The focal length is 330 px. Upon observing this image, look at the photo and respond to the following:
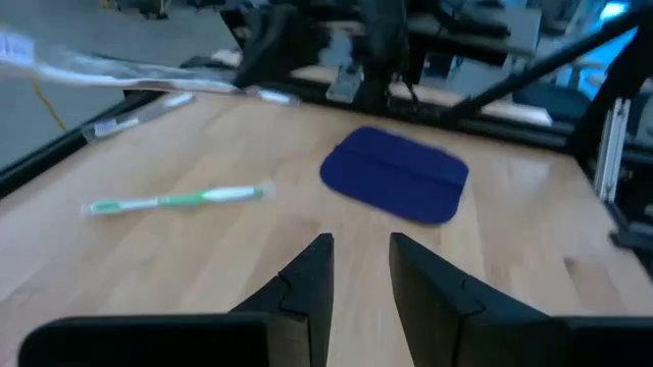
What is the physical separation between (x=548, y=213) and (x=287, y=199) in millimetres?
346

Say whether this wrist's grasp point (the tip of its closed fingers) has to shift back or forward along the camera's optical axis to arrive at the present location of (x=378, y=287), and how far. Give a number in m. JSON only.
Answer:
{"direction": "forward", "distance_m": 0.216}

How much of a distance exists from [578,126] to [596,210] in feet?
0.54

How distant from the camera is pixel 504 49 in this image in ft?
2.70

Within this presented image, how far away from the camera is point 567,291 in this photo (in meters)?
0.34

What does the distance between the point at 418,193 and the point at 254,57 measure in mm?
272

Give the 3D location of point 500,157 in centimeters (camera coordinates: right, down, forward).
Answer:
(27.8, -4.8, 53.3)

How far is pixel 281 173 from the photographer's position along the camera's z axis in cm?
44.7

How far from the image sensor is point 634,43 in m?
0.44

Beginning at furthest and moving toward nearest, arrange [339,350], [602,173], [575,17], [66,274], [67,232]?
1. [575,17]
2. [602,173]
3. [67,232]
4. [66,274]
5. [339,350]

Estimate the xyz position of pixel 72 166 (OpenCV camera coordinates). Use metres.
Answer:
(-0.328, -0.026, 0.418)

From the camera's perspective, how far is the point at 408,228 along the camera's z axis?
39.1cm

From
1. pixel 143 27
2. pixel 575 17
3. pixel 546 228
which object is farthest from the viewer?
pixel 143 27

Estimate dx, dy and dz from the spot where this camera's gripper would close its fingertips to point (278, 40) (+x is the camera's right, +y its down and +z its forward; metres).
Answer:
(-0.053, -0.143, 0.169)

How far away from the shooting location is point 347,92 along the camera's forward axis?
610 mm

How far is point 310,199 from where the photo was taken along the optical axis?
0.41m

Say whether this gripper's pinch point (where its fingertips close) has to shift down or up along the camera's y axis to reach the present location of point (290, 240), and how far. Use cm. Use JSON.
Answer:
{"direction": "down", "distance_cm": 3.9}

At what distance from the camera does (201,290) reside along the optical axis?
1.001ft

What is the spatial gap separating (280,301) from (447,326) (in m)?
0.03

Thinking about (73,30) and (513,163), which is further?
(73,30)

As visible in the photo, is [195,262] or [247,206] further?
[247,206]

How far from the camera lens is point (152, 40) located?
3.15m

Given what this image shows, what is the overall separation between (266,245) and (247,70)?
0.18 meters

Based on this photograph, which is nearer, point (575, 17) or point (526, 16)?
point (526, 16)

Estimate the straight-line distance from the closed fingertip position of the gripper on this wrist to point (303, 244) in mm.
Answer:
256

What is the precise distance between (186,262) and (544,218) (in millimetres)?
436

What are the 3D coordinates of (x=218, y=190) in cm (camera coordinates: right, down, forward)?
(-13.7, 0.4, 41.1)
